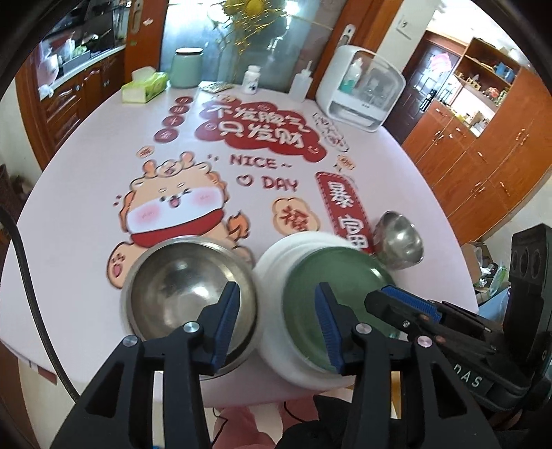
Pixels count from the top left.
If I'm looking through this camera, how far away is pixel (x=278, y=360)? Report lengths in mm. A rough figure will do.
209

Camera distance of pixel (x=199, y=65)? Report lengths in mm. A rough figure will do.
494

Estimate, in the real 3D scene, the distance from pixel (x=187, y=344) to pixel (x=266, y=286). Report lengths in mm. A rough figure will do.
191

